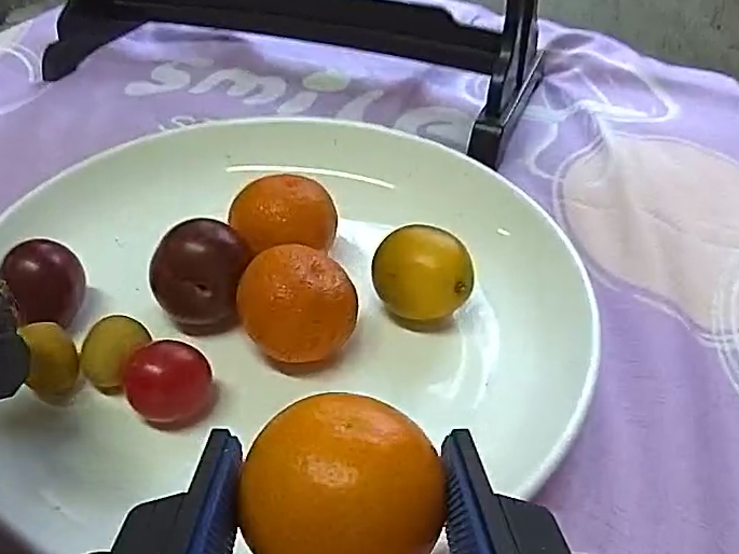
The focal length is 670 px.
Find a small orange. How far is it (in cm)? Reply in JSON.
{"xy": [282, 210], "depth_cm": 26.5}
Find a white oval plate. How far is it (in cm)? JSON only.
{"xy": [59, 472], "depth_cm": 20.5}
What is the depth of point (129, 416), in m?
0.227
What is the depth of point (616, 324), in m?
0.270
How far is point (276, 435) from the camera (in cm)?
11.3
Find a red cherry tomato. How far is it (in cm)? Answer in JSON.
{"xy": [167, 375], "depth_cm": 21.2}
